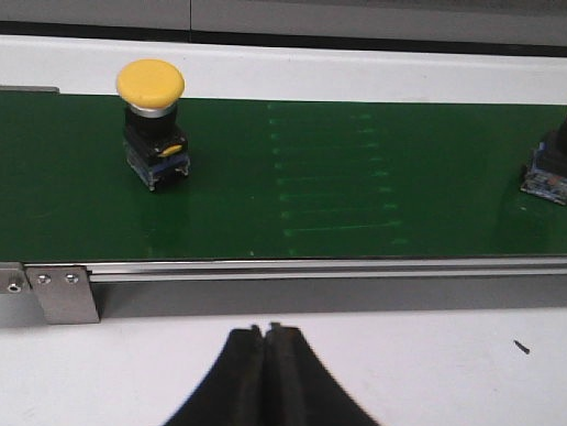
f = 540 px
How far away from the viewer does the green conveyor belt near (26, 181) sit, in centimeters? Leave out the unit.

34.6

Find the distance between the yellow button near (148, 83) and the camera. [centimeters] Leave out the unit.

30.3

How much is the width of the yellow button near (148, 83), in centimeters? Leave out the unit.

3.7

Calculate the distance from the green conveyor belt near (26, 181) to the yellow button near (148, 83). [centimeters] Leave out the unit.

10.9

